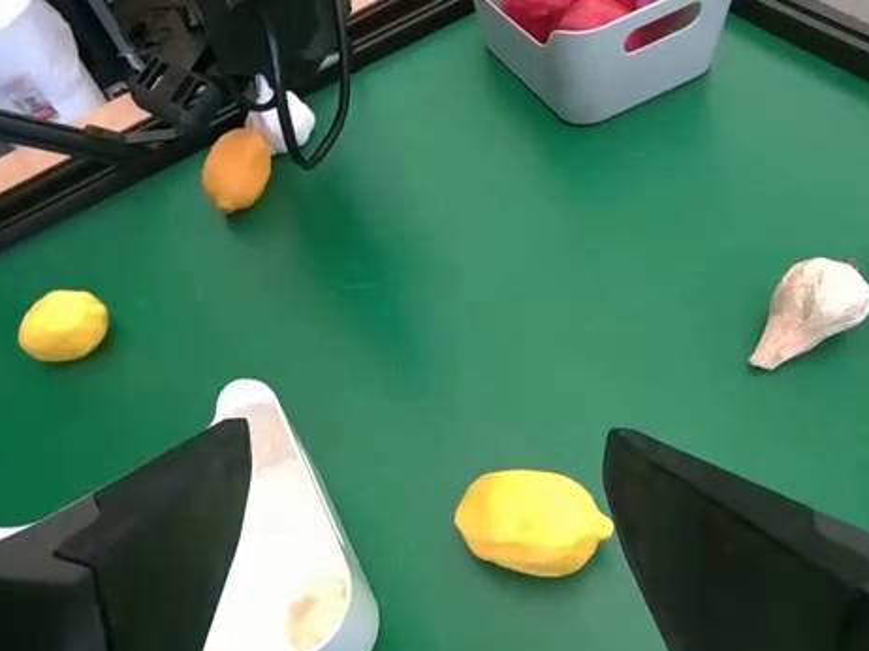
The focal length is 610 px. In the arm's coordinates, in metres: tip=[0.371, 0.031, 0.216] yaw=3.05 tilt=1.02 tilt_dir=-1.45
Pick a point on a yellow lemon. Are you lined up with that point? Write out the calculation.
Yellow lemon: pixel (529, 522)
Where the gripper would land if it went straight down: (561, 649)
Error right in the image ≈ -0.002 m
Error up in the image ≈ 0.046 m
Image right, in the arm's axes = (cos(yaw), sin(yaw)) = (cos(3.05), sin(3.05)) = (-0.996, 0.091)
Image up, in the arm's axes = (-sin(yaw), cos(yaw)) = (-0.091, -0.996)
Move = error right × image right + error up × image up = -0.002 × (-0.996, 0.091) + 0.046 × (-0.091, -0.996) = (-0.002, -0.046) m
Target = tip + move = (0.371, 0.031) + (-0.002, -0.046) = (0.369, -0.015) m
Length of the move = √((-0.002)² + (-0.046)²) = 0.046 m
Lined up (within 0.02 m)? 0.046 ≥ 0.02, so no
